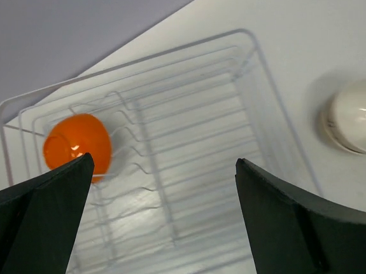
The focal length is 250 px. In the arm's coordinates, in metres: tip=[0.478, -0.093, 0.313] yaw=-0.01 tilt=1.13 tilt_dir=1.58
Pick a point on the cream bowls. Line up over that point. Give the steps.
Cream bowls: pixel (355, 115)
Spot straight below the gripper: (180, 184)
Offset right in the image ≈ 0.308 m
Offset up in the image ≈ 0.118 m
Image right, in the arm's axes = (cos(yaw), sin(yaw)) = (cos(-0.01), sin(-0.01)) = (1.000, -0.010)
Image up, in the arm's axes = (-sin(yaw), cos(yaw)) = (0.010, 1.000)
Move = offset right × image right + offset up × image up = 0.308 × (1.000, -0.010) + 0.118 × (0.010, 1.000) = (0.309, 0.115) m
Target = tip + move = (0.478, -0.093) + (0.309, 0.115) = (0.787, 0.022) m
Length of the move = √(0.309² + 0.115²) = 0.330 m
Lined up before the move (within 0.02 m)? 0.330 ≥ 0.02, so no
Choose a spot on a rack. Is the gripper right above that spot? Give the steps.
Rack: pixel (162, 170)
Spot straight below the gripper: (180, 184)
Offset right in the image ≈ -0.032 m
Offset up in the image ≈ 0.024 m
Image right, in the arm's axes = (cos(yaw), sin(yaw)) = (cos(-0.01), sin(-0.01)) = (1.000, -0.010)
Image up, in the arm's axes = (-sin(yaw), cos(yaw)) = (0.010, 1.000)
Move = offset right × image right + offset up × image up = -0.032 × (1.000, -0.010) + 0.024 × (0.010, 1.000) = (-0.032, 0.024) m
Target = tip + move = (0.478, -0.093) + (-0.032, 0.024) = (0.446, -0.069) m
Length of the move = √((-0.032)² + 0.024²) = 0.040 m
Lined up (within 0.02 m)? 0.040 ≥ 0.02, so no
